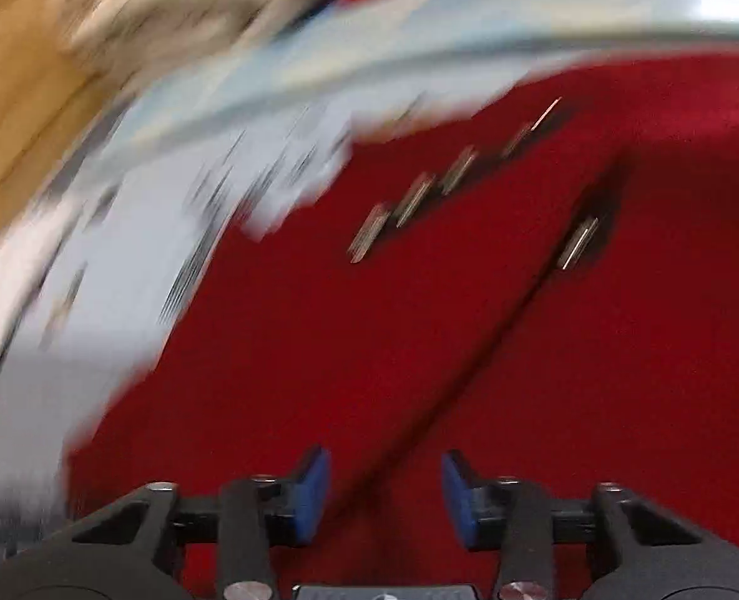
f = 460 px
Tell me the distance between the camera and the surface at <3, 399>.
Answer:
About 0.375 meters
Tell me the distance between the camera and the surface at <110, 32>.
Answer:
About 0.753 meters
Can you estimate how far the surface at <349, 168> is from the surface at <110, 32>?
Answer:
About 0.831 meters
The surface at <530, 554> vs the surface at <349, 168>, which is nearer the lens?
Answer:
The surface at <530, 554>
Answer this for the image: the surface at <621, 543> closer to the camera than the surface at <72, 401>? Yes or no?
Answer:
Yes
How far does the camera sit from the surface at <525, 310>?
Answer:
About 0.187 meters
